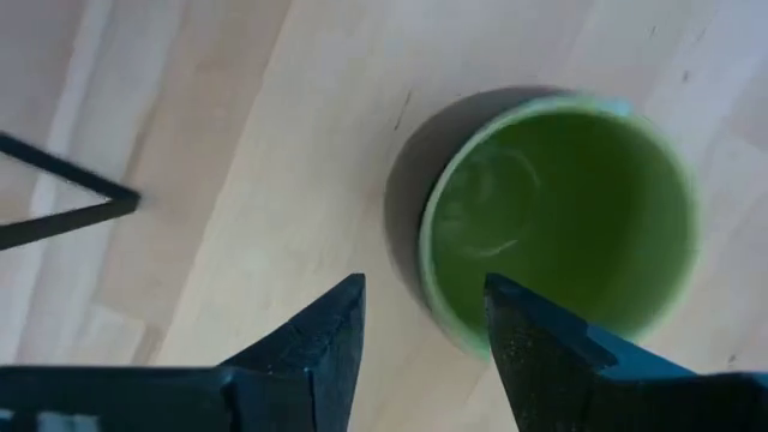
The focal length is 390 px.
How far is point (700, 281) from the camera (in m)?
0.23
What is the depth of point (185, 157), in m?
0.21
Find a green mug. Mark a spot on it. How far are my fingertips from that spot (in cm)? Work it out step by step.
Where the fingertips would meet: at (423, 288), depth: about 11.0 cm
Green mug: at (561, 209), depth: about 19.3 cm
Forward = object depth - fingertip depth = 19.3 - 11.0 = 8.3 cm
Right of the fingertips: about 7.7 cm
Down from the fingertips: about -2.4 cm
Straight-line distance = sqrt(forward^2 + right^2 + down^2) = sqrt(8.3^2 + 7.7^2 + (-2.4)^2) = 11.6 cm
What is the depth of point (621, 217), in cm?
15.3
